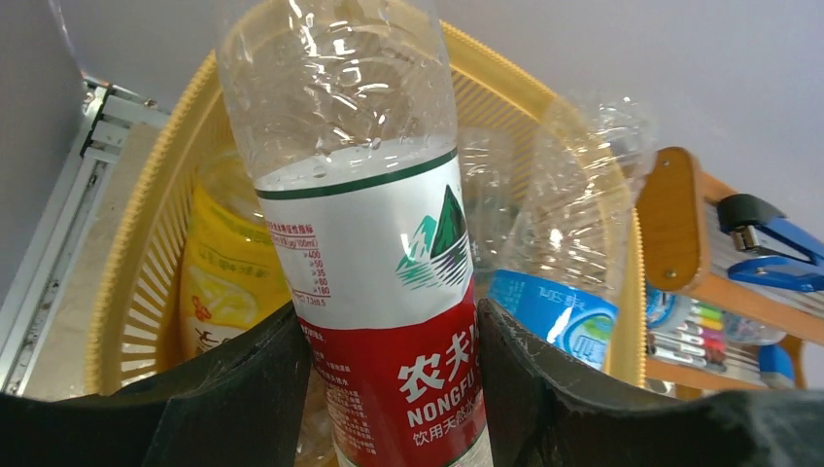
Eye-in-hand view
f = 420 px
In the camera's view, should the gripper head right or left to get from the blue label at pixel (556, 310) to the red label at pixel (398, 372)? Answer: left
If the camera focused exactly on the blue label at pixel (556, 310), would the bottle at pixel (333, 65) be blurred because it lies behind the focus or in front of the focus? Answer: in front of the focus
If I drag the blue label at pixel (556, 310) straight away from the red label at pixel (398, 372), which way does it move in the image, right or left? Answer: right
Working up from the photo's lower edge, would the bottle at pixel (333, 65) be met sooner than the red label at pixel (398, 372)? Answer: no
